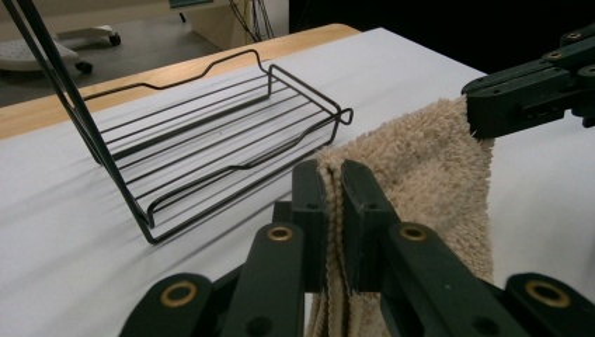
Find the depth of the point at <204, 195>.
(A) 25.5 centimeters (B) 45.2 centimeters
(A)
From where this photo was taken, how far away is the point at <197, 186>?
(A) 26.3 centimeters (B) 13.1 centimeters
(A)
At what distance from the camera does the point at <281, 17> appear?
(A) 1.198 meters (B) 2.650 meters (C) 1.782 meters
(C)
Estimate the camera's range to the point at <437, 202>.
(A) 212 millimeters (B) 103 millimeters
(B)
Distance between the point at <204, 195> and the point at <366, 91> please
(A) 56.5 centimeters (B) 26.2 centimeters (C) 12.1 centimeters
(B)
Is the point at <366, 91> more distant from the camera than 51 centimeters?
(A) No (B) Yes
(A)
